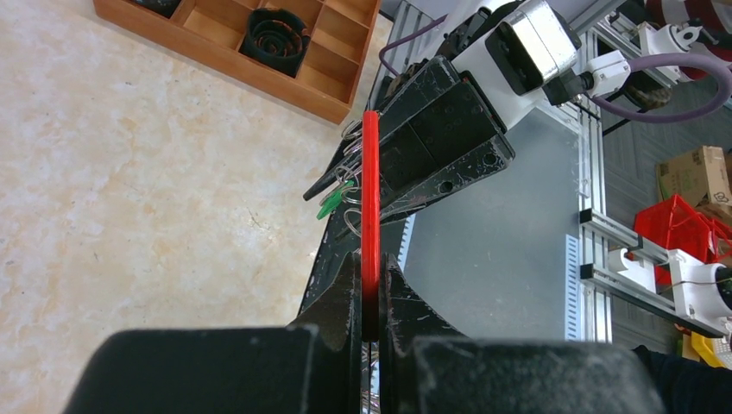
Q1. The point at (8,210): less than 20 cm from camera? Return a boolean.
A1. False

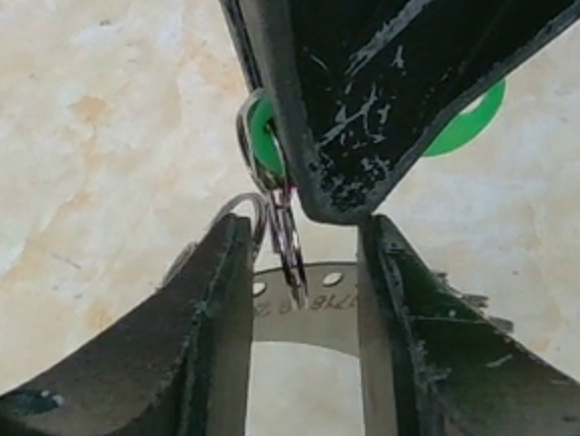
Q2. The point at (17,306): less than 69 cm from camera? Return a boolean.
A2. True

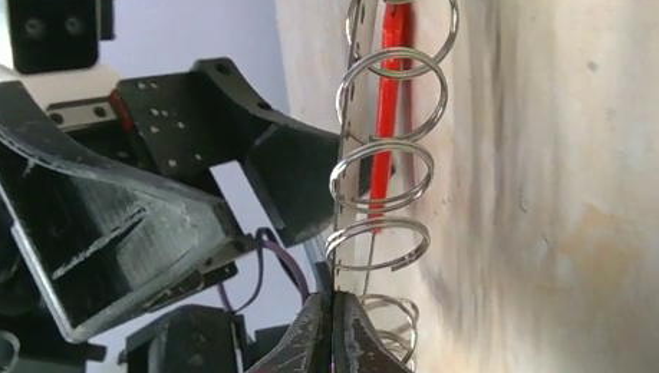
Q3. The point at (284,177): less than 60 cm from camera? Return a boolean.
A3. True

